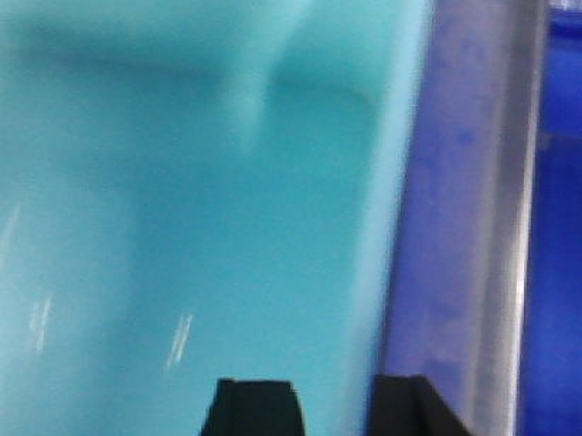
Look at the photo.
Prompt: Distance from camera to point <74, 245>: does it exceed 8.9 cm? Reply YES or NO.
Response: YES

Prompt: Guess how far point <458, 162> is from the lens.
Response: 22.0 cm

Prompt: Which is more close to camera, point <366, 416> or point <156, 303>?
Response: Point <366, 416>

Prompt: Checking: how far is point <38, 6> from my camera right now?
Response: 23.2 cm

